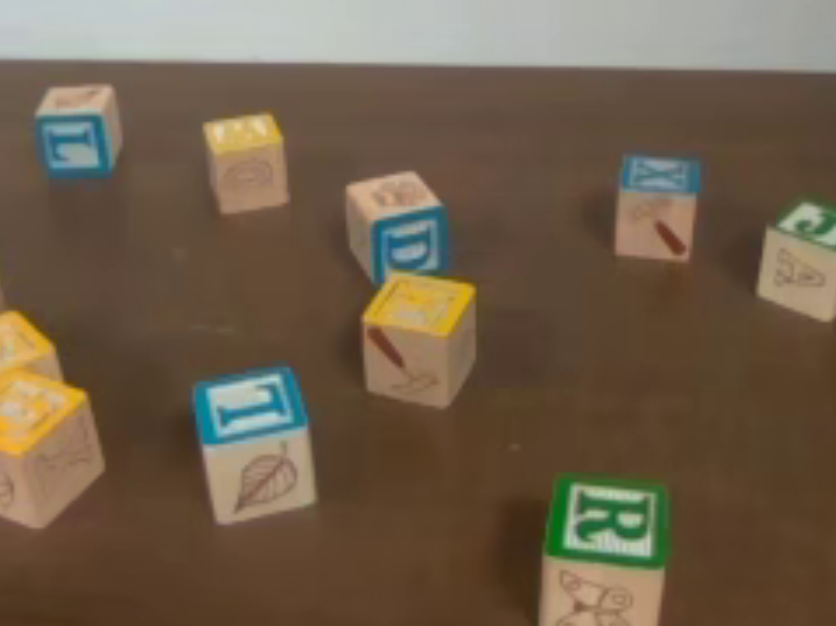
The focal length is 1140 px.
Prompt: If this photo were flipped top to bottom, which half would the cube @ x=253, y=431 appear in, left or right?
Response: left

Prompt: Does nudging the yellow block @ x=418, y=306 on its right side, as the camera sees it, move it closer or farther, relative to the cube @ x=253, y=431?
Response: closer

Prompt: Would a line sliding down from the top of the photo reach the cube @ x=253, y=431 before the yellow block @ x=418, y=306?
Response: no

